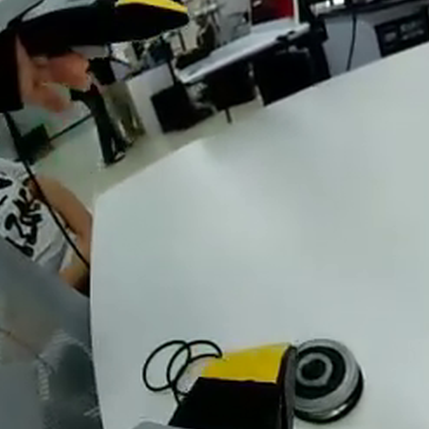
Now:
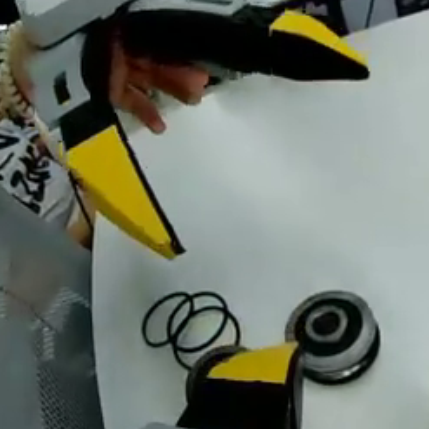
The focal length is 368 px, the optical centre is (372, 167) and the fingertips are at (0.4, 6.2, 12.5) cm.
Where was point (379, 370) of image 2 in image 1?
[365, 409]
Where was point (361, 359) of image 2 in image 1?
[347, 399]
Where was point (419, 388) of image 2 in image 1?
[406, 421]
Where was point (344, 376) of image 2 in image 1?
[332, 415]
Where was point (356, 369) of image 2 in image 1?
[343, 408]
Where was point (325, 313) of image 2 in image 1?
[312, 360]
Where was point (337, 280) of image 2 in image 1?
[321, 320]
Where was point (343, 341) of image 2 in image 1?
[328, 384]
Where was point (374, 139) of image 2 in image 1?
[356, 183]
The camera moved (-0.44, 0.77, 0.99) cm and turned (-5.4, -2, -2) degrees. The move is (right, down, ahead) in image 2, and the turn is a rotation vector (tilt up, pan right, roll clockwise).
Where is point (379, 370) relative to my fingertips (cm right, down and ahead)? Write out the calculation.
Match in image 1: (365, 409)
Lens distortion: too large to triangulate
Estimated depth ≈ 14.8 cm
Right of the camera ≈ 0.3 cm
Down from the camera ≈ 9.1 cm
Offset = (right, down, depth) - fingertips = (0.3, 9.1, 14.8) - (0.4, 6.2, 12.5) = (-0.1, 2.9, 2.3) cm
Would the fingertips close on that exact spot? no
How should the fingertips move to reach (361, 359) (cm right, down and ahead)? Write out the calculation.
Match in image 1: (347, 399)
Lens distortion: too large to triangulate
Estimated depth ≈ 14.3 cm
Right of the camera ≈ -0.5 cm
Down from the camera ≈ 8.2 cm
Offset = (right, down, depth) - fingertips = (-0.5, 8.2, 14.3) - (0.4, 6.2, 12.5) = (-0.9, 2.0, 1.8) cm
Would the fingertips close on that exact spot? no
